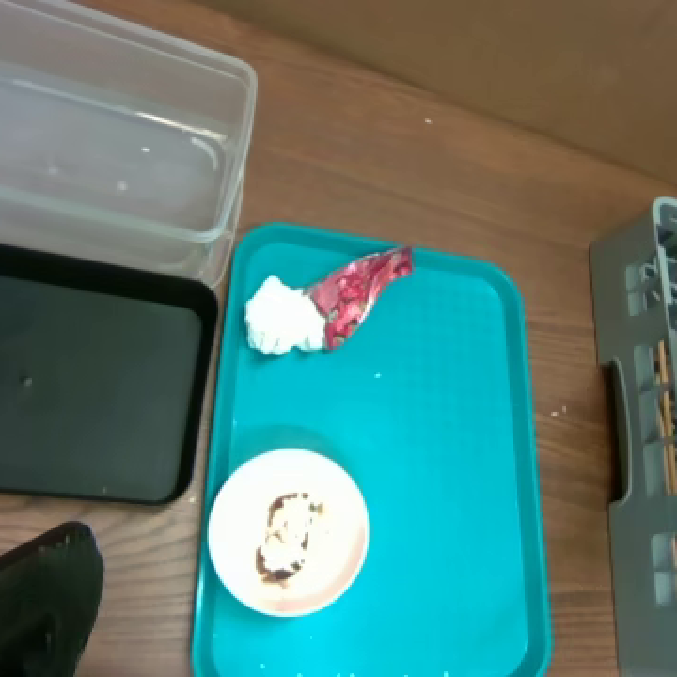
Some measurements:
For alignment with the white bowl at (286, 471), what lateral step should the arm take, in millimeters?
left by 85 mm
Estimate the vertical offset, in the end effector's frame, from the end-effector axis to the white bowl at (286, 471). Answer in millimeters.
down by 232 mm
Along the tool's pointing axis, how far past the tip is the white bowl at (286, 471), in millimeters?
around 317 mm
